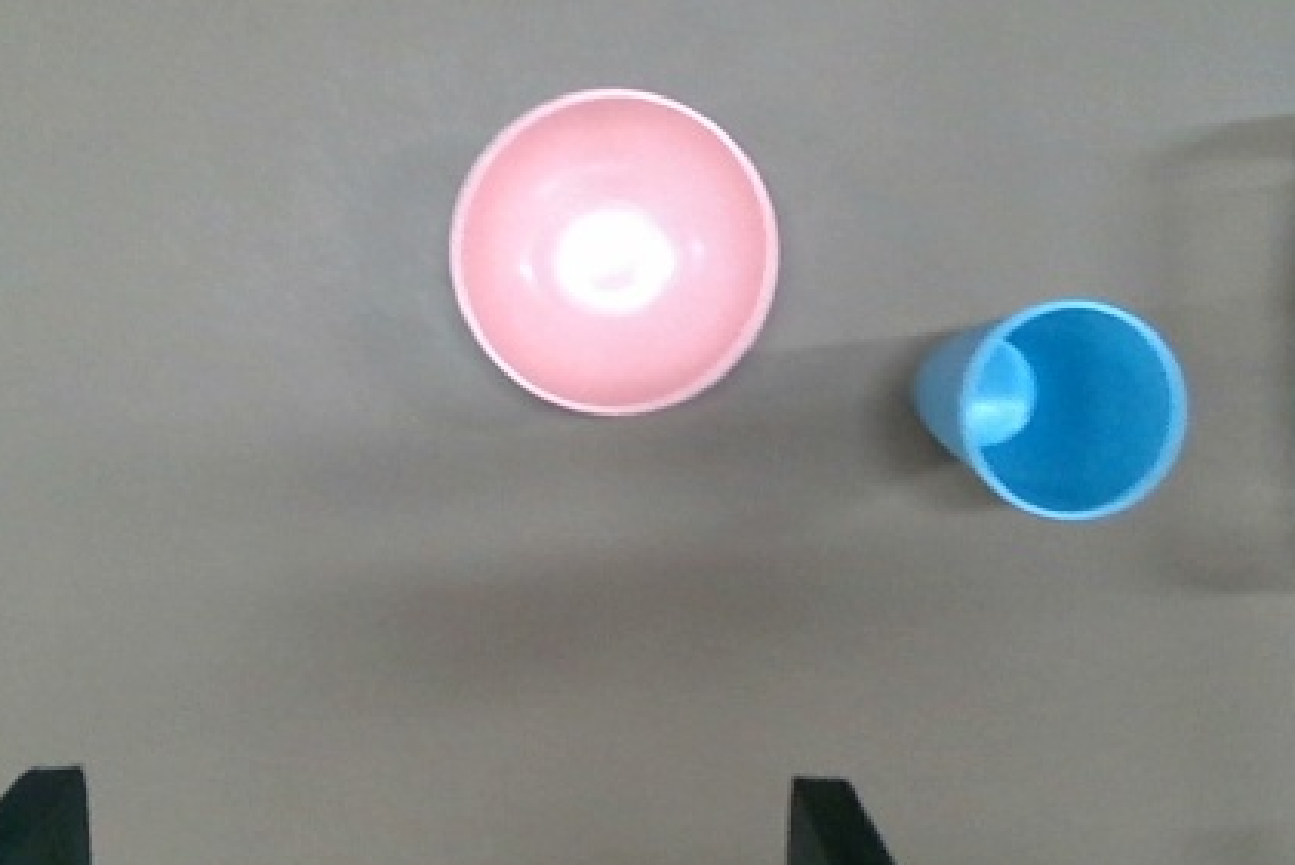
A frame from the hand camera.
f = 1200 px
Q: Which side should I shove the blue cup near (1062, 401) from, right or left, so it slides out of the frame across the more distant side edge?
A: Right.
Q: Would turning the camera right reduce the error in centring the blue cup?
A: Yes.
